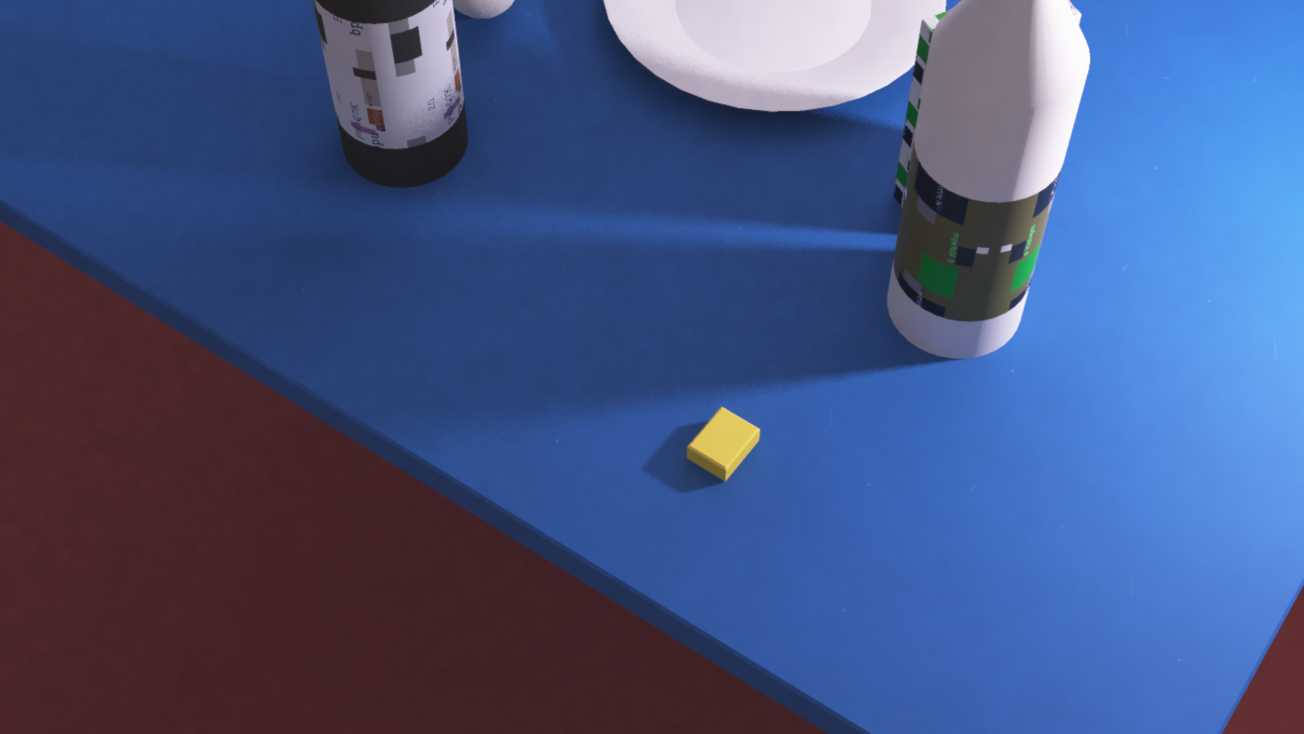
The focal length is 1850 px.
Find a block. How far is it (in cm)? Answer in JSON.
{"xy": [723, 443], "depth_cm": 113.7}
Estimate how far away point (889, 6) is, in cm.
136.6
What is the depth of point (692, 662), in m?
2.05
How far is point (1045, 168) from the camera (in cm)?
105.4
